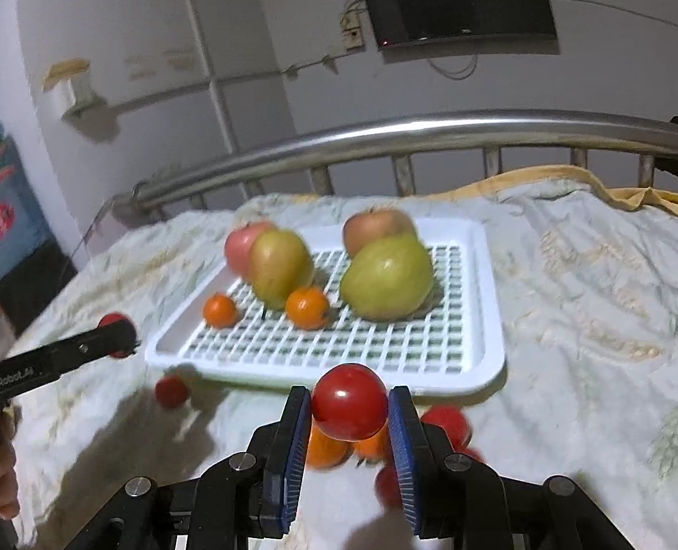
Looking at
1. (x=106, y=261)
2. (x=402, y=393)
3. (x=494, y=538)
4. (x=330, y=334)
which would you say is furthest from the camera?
(x=106, y=261)

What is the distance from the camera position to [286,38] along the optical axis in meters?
1.36

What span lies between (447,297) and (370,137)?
1.008ft

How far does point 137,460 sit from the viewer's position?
0.22 m

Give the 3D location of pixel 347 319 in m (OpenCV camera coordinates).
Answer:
(0.008, 0.041, 0.319)

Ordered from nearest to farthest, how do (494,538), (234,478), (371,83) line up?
(494,538), (234,478), (371,83)

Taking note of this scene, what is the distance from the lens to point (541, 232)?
357mm

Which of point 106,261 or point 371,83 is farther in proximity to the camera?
point 371,83

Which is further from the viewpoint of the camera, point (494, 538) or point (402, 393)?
point (402, 393)

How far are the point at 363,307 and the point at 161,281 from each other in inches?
13.90

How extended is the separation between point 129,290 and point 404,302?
1.487 feet

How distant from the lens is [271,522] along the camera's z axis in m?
0.06

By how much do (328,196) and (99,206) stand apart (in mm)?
582

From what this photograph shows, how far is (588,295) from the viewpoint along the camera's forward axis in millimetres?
262

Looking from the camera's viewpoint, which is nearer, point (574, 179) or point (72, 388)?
point (72, 388)

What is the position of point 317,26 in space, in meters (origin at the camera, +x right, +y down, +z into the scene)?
(-0.100, -1.139, 1.287)

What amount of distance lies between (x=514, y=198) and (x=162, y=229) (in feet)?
1.98

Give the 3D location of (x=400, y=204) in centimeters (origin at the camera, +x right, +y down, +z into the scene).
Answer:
(9.0, -10.5, 50.3)

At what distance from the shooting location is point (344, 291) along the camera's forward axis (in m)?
0.29

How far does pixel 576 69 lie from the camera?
102.9 centimetres

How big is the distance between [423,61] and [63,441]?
5.345 ft

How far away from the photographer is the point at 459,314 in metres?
0.29

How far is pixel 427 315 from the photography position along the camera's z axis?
0.29 meters
